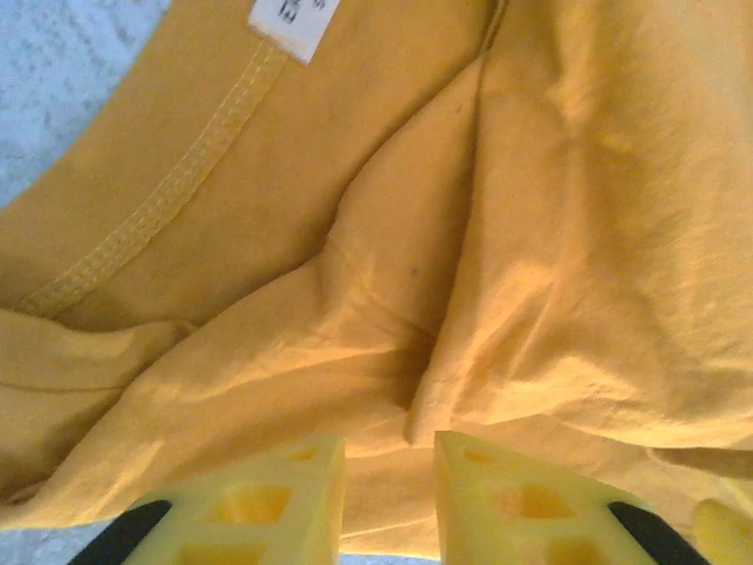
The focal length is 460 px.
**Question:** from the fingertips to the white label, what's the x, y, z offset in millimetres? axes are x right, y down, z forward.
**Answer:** [-21, -96, 14]

